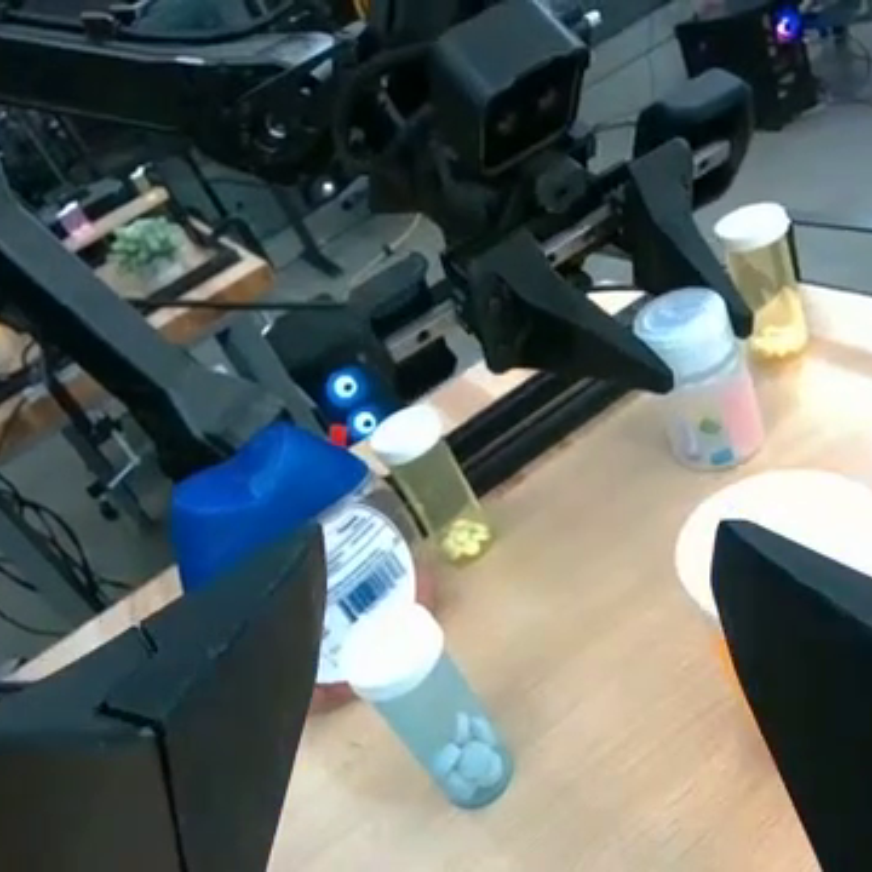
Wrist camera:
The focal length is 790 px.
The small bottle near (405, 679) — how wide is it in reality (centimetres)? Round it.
About 2 cm.
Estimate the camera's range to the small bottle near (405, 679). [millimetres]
About 190 mm.
